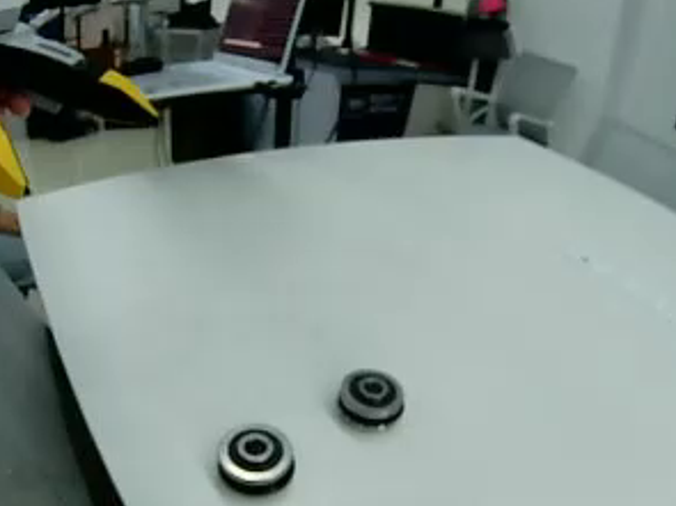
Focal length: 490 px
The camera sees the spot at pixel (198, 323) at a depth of 35.6 cm.
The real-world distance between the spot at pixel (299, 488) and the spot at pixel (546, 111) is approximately 224.1 cm.
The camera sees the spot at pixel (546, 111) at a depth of 207.3 cm.
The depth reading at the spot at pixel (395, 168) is 76.1 cm.
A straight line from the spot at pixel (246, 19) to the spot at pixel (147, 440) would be 75.2 cm long.
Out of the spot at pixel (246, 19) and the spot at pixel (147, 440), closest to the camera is the spot at pixel (147, 440).
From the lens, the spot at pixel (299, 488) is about 24.2 cm away.
